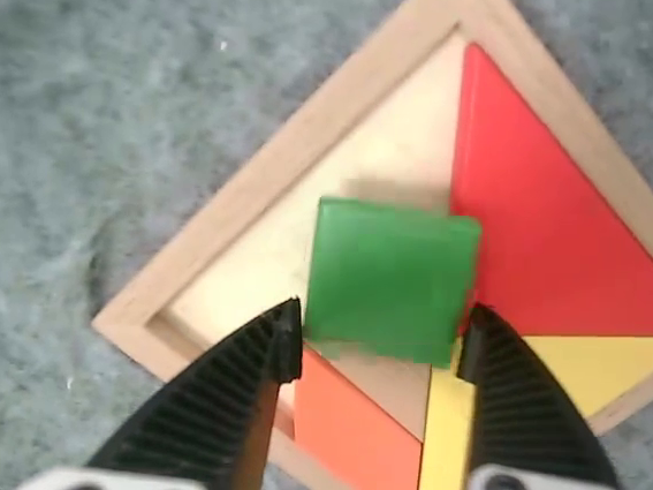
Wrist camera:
(1) By how much does the camera's distance to point (651, 485) exceed its distance to point (298, 60)?
Solution: 4.7 cm
(2) Please tell me whether point (217, 472) or point (549, 313) is farther from the camera.
Solution: point (549, 313)
(3) Find the depth of point (195, 114).
Solution: 12.2 cm
(4) How far from the camera would you say point (600, 368) is?
Solution: 13.8 cm
(5) Camera-to-point (579, 147) range?
Solution: 11.5 cm
(6) Estimate, in the real 3D scene, the distance from point (298, 60) to point (651, 485).
Solution: 16.6 cm
